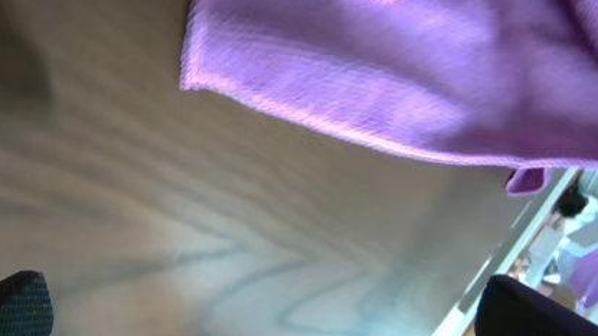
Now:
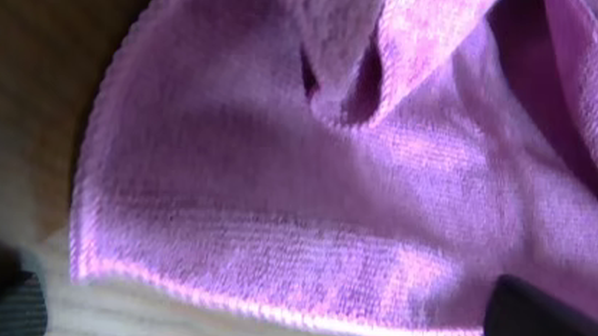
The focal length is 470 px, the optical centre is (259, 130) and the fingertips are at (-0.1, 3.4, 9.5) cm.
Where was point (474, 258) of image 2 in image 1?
[478, 110]
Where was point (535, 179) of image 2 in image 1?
[537, 52]
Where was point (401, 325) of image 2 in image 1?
[411, 143]
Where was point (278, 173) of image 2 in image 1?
[323, 26]
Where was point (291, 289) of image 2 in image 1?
[330, 107]
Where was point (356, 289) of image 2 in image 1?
[377, 113]
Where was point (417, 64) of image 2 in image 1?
out of view
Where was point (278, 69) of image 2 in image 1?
out of view
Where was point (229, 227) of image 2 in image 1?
[286, 61]
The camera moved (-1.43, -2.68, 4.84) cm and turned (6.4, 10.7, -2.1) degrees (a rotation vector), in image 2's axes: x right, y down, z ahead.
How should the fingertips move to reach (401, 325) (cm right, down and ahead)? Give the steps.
Match in image 1: (411, 143)
Lens distortion: small
With the camera's turn undone = (411, 143) rotated by (-6.4, -10.7, 2.1) degrees = (318, 198)
Disparity in y = 198 − 325 = -127 px
Pixels from centre = 198 − 130 = 68 px
Depth = (focal length × move down − pixels from centre × move ahead) ÷ disparity = (470 × (-2.68) − 68 × 4.84) ÷ (-127) = (-1259.6 − 329.12) ÷ (-127) = -1588.72 ÷ (-127) = 12.5 cm
Right of the camera = (x − centre x) × depth ÷ focal length = (401 − 259) × 12.5 ÷ 470 = 3.8 cm
Down from the camera = (y − centre y) × depth ÷ focal length = (325 − 130) × 12.5 ÷ 470 = 5.2 cm
Offset = (right, down, depth) − fingertips = (3.8, 5.2, 12.5) − (-0.1, 3.4, 9.5) = (3.9, 1.8, 3.0) cm
Between the fingers? no
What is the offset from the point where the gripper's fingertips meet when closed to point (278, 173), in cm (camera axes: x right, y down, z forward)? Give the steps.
Match in image 1: (323, 26)
Lens distortion: small
With the camera's turn undone = (323, 26) rotated by (-6.4, -10.7, 2.1) degrees = (237, 81)
Disparity in y = 81 − 173 = -92 px
Pixels from centre = 81 − 130 = -49 px
Depth = (focal length × move down − pixels from centre × move ahead) ÷ disparity = (470 × (-2.68) − (-49) × 4.84) ÷ (-92) = (-1259.6 − (-237.16)) ÷ (-92) = -1022.44 ÷ (-92) = 11.1 cm
Right of the camera = (x − centre x) × depth ÷ focal length = (278 − 259) × 11.1 ÷ 470 = 0.4 cm
Down from the camera = (y − centre y) × depth ÷ focal length = (173 − 130) × 11.1 ÷ 470 = 1.0 cm
Offset = (right, down, depth) − fingertips = (0.4, 1.0, 11.1) − (-0.1, 3.4, 9.5) = (0.5, -2.4, 1.6) cm
Between the fingers? no
